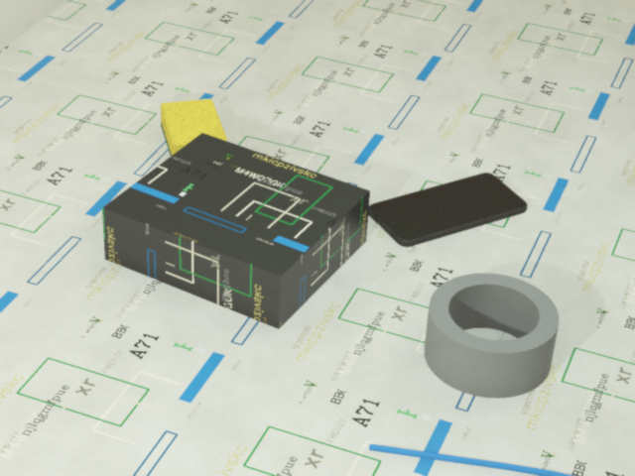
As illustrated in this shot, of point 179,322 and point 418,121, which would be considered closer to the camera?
point 179,322

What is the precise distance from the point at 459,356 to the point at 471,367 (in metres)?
0.013

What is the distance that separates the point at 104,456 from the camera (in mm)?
1061

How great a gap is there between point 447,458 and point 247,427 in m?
0.159

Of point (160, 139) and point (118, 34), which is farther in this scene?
point (118, 34)

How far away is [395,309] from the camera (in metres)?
1.227

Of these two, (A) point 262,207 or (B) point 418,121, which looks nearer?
(A) point 262,207

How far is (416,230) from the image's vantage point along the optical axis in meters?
1.316

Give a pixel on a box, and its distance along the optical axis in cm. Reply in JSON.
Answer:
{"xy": [236, 228], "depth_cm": 121.7}

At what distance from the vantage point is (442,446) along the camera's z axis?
1086mm

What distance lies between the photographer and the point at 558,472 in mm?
1060

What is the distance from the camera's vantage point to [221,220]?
1226 millimetres

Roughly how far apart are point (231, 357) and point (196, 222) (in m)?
0.133

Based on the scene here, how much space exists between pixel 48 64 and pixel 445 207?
0.512 m

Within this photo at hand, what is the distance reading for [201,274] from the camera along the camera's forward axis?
1.212 m

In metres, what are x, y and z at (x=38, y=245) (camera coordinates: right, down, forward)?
(-0.259, 0.007, 1.284)

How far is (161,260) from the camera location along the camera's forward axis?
1230 millimetres

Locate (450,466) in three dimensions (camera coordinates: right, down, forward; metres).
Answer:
(0.103, 0.176, 1.068)
